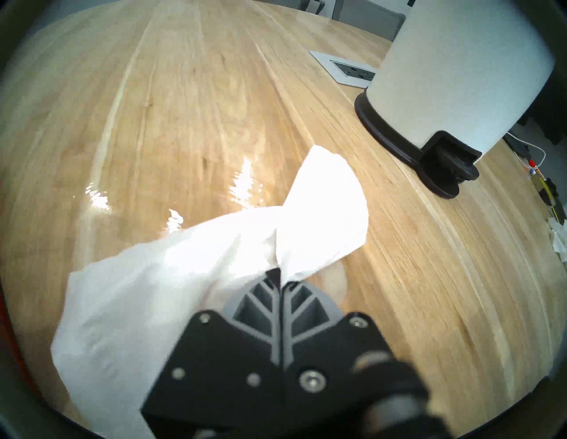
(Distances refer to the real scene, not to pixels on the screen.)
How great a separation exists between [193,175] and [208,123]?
60mm

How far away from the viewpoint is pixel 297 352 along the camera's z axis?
0.197 feet

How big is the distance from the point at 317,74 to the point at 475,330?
1.156 feet

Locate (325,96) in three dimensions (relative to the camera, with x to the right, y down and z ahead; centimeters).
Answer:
(5.6, -15.3, 26.0)

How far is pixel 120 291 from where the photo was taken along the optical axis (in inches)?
3.70

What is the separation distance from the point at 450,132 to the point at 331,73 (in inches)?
8.24

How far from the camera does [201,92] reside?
0.196 m

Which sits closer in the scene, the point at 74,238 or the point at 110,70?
the point at 74,238

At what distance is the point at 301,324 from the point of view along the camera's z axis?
84 millimetres

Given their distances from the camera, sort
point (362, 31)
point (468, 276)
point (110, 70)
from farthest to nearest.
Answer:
point (362, 31) → point (110, 70) → point (468, 276)

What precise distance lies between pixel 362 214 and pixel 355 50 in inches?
21.27

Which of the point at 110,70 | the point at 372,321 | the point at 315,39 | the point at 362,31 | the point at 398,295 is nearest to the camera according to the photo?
the point at 372,321

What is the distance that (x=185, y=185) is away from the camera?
5.35 inches

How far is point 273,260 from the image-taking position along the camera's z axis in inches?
4.81

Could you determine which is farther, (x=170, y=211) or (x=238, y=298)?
(x=170, y=211)

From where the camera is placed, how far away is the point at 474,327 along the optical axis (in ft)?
0.445

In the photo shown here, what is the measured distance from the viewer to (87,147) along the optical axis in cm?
13.0

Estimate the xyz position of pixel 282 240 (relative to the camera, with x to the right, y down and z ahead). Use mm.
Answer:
(0, 12, 120)

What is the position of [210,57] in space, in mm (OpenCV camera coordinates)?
(-89, -202, 244)

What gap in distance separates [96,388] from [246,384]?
79mm

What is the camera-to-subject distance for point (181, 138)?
0.516 ft

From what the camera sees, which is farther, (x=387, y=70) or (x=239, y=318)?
(x=387, y=70)

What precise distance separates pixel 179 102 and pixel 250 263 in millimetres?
161
